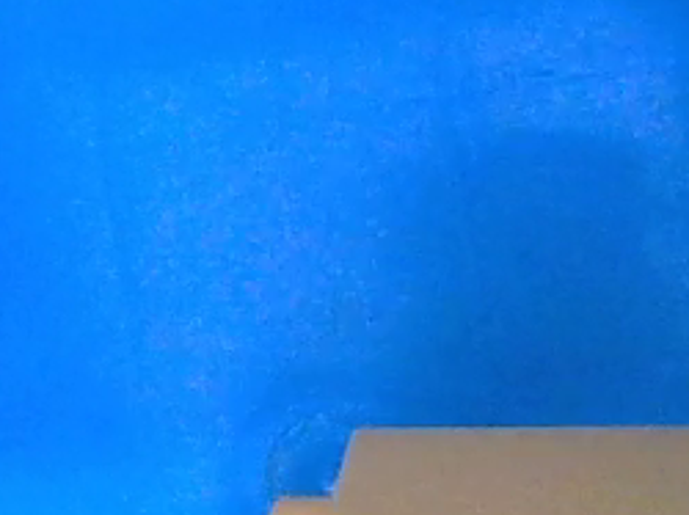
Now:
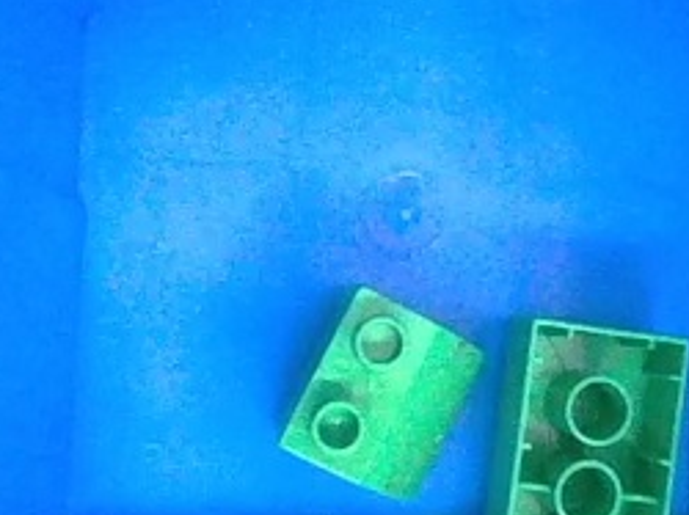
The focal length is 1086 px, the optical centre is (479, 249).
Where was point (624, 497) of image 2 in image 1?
out of view
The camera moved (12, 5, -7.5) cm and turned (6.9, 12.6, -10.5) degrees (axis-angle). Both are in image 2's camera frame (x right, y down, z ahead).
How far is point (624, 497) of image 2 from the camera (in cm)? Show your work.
In image 1: out of view, so can't triangulate
Estimated depth ≈ 20.9 cm
